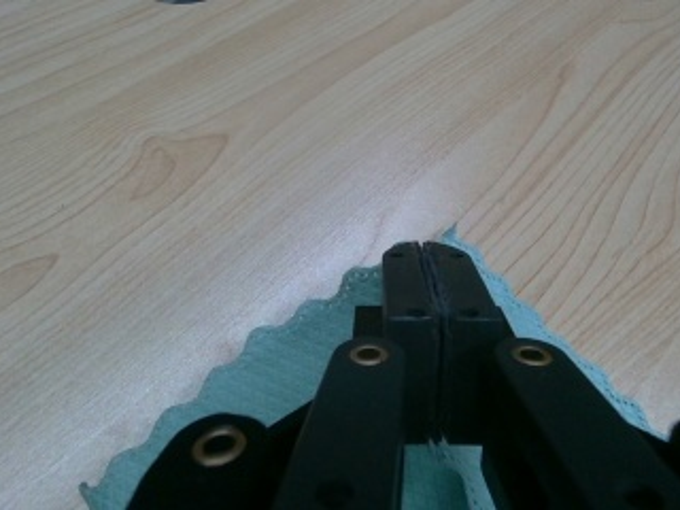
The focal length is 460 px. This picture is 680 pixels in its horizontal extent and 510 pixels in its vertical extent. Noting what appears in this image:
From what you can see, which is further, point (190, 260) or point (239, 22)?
point (239, 22)

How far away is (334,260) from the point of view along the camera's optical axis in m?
0.148

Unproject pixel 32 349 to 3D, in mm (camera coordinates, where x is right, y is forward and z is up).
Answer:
(-85, 134, -26)

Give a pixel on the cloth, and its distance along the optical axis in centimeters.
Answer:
(277, 372), 10.9 centimeters

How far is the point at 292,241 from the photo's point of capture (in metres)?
0.151

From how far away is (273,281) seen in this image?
0.473ft

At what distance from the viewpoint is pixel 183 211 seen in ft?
0.507

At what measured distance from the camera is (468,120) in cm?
17.5

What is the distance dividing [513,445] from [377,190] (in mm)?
108

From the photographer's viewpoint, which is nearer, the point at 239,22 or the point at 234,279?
the point at 234,279

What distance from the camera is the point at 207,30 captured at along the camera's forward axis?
0.631ft

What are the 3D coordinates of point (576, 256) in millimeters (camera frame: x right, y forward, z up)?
(80, 150, 0)

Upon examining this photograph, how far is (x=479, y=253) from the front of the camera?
150 mm

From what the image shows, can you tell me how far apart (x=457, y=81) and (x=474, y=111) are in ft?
0.054

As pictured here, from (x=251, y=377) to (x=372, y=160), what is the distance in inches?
3.56

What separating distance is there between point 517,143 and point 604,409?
13.3 centimetres

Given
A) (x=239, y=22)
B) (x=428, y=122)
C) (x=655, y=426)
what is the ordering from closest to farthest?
1. (x=655, y=426)
2. (x=428, y=122)
3. (x=239, y=22)

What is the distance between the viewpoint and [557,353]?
0.234 feet
